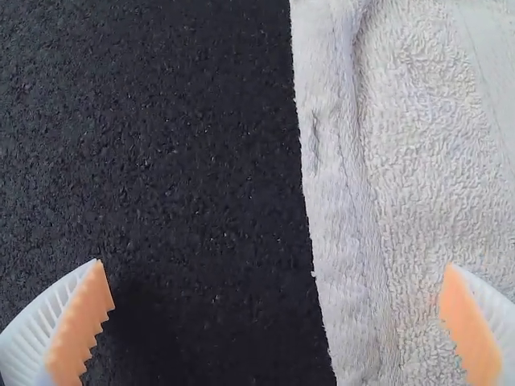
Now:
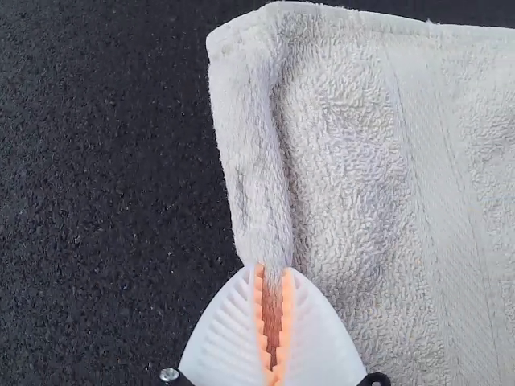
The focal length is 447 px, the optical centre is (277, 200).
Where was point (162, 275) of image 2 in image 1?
[240, 200]
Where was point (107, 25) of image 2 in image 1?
out of view
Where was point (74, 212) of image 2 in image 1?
[146, 133]
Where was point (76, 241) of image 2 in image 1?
[147, 163]
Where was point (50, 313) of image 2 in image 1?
[108, 239]
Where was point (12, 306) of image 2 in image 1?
[64, 233]
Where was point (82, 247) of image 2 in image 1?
[153, 169]
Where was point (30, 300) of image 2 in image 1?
[86, 225]
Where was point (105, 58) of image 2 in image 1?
out of view
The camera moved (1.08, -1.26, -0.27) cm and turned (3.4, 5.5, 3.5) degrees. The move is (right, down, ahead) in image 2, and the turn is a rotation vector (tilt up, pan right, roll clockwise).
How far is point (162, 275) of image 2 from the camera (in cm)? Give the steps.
In image 1: (240, 200)
Lens distortion: small
With the camera's turn undone = (240, 200) rotated by (-3.4, -5.5, -3.5) degrees = (197, 230)
Shift in y = 230 - 275 = -45 px
Pixels from centre = 230 - 200 = 30 px
Depth = (focal length * move down - pixels from centre * move ahead) / shift = (447 * (-1.26) - 30 * (-0.27)) / (-45) = (-563.22 - (-8.1)) / (-45) = -555.12 / (-45) = 12.3 cm
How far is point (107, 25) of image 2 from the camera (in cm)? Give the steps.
In image 1: out of view, so can't triangulate
Depth by eye ≈ 13.8 cm
